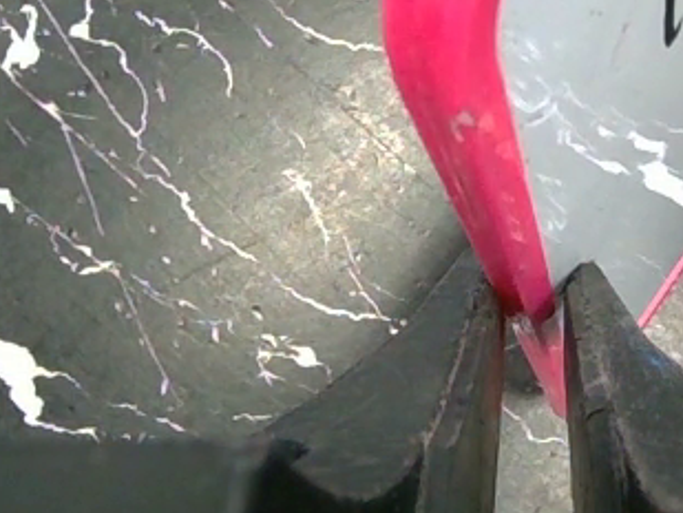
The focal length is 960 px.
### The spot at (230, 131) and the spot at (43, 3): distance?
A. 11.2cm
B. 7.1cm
B.

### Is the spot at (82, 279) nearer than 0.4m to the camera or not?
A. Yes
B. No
A.

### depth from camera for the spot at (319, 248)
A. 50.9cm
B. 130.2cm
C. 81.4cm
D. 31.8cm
D.

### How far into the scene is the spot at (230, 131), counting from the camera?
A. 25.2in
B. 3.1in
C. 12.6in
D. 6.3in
C.

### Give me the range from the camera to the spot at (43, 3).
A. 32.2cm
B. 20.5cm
A.

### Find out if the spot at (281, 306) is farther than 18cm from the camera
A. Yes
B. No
A.

